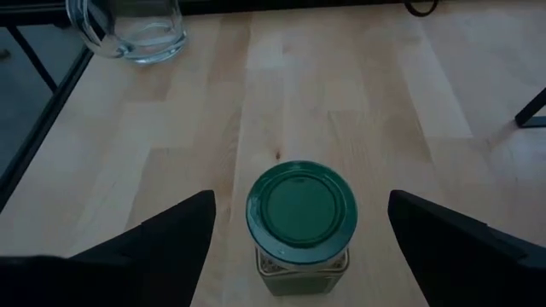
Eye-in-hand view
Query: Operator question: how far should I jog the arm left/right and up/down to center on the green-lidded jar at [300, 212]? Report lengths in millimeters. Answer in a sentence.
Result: The alignment correction needed for the green-lidded jar at [300, 212] in the gripper's frame is 1 millimetre to the left and 3 millimetres down.
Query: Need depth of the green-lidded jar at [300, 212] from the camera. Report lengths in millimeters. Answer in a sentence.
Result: The scene depth at the green-lidded jar at [300, 212] is 108 millimetres.
